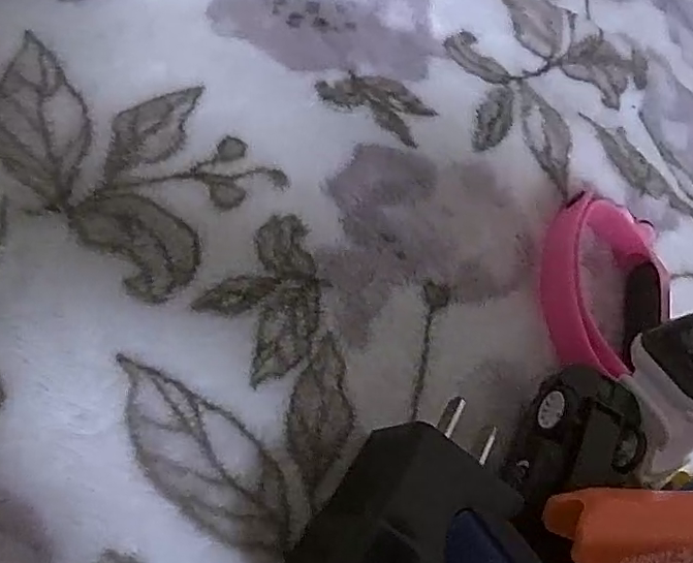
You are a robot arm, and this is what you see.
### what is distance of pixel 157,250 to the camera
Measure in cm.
14.7 cm.

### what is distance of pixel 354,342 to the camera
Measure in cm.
16.2 cm.

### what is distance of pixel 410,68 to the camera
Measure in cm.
19.7 cm.

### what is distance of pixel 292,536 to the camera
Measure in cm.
14.2 cm.

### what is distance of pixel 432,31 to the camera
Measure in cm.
20.5 cm.

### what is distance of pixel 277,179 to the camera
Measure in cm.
16.5 cm.

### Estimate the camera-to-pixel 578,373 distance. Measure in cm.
16.0 cm.

